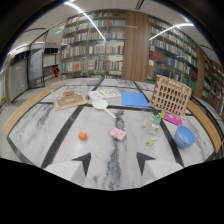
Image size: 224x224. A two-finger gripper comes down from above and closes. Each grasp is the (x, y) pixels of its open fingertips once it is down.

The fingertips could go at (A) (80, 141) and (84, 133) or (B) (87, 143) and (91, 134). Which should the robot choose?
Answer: A

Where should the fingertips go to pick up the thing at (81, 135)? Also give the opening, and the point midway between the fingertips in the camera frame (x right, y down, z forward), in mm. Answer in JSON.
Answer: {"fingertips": [[76, 138], [89, 136]], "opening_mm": 60, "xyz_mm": [-132, 113, 370]}

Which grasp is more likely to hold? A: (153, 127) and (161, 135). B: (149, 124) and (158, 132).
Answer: B

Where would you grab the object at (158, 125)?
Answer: [[150, 122], [159, 126]]

